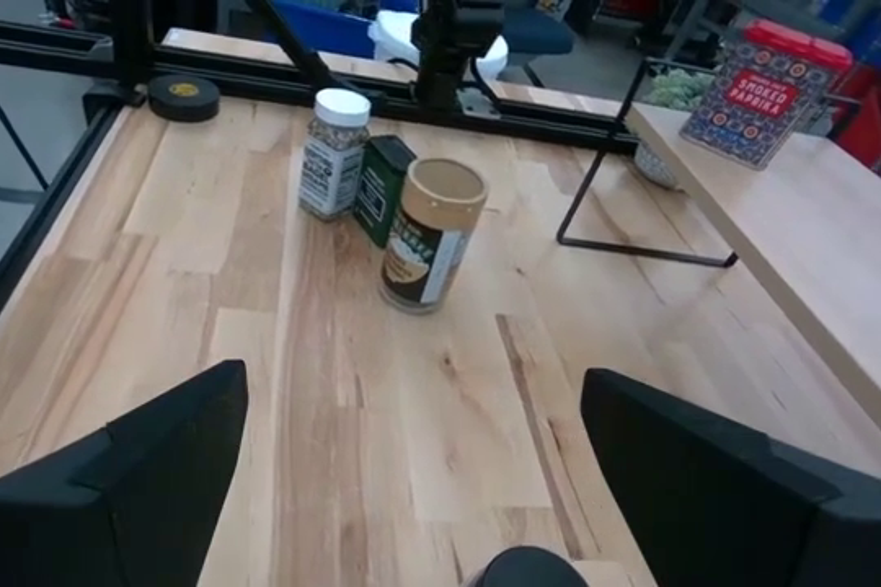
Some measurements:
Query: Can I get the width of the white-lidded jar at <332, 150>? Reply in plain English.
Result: 5.2 centimetres
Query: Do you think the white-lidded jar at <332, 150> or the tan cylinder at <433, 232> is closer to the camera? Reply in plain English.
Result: That would be the tan cylinder.
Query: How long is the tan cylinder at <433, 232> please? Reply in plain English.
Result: It's 11.9 centimetres long.
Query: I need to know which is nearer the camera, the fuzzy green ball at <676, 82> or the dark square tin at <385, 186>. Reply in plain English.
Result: Looks like the dark square tin.
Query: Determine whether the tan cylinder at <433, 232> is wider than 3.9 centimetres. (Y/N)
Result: Y
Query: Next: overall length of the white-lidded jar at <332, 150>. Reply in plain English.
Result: 11.2 centimetres end to end.
